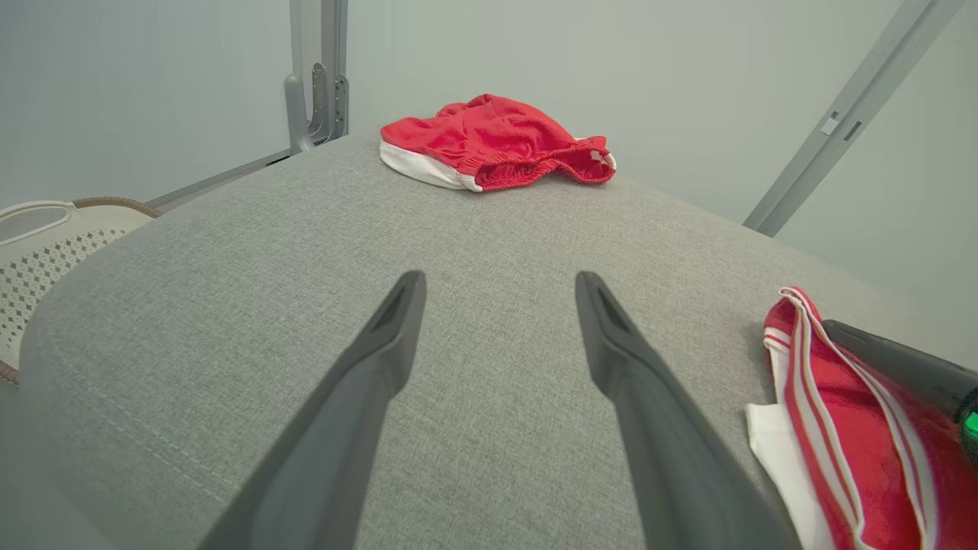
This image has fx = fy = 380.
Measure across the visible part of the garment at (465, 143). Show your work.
True size ≈ 20.5 cm
Edge pixels: (379, 150), (572, 136)
Apparent size = √((572 - 379)² + (150 - 136)²) = 194 px
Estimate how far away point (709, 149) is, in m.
0.68
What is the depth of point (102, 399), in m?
0.16
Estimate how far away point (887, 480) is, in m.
0.19
